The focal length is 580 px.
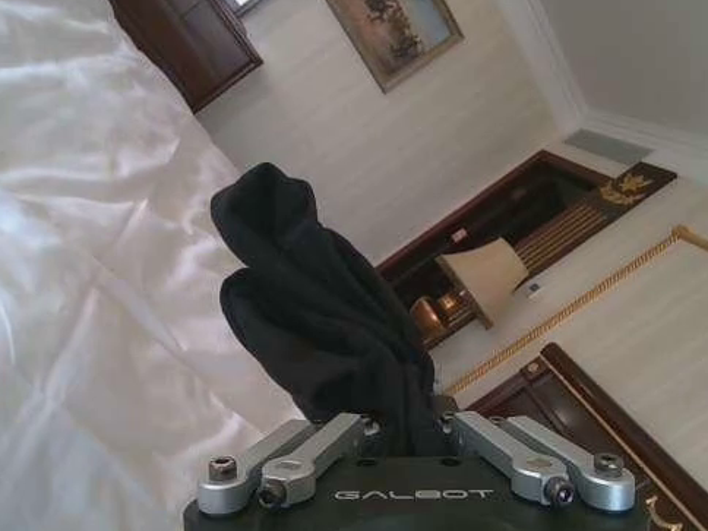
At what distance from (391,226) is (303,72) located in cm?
116.5

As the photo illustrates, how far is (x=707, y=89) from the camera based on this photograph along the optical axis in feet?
8.878

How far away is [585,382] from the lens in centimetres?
219.3

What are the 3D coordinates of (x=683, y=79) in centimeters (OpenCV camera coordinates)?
(162.8, -91.7, 281.3)

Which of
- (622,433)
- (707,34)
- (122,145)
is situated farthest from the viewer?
(707,34)

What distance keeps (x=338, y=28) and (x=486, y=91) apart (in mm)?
1045

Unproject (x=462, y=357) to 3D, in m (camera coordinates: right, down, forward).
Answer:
(0.535, 0.454, 2.821)

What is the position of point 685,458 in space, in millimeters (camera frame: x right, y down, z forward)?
(1063, 620, 1809)

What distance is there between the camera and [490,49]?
3684 millimetres

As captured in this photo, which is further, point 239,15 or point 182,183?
point 239,15

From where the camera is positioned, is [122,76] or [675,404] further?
[675,404]

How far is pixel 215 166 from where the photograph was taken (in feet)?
4.854

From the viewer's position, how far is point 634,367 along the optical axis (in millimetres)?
2192

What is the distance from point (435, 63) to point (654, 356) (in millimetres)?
2283

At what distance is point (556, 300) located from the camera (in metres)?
2.731

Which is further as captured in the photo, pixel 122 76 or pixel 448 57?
pixel 448 57

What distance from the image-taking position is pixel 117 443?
424 mm

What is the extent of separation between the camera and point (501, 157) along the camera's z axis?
3.970 metres

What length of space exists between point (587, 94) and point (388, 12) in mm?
1421

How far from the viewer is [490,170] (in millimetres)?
3993

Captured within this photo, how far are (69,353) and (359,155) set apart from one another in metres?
3.459

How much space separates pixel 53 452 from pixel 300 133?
11.270ft

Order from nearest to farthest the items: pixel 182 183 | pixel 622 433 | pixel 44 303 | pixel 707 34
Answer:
pixel 44 303, pixel 182 183, pixel 622 433, pixel 707 34
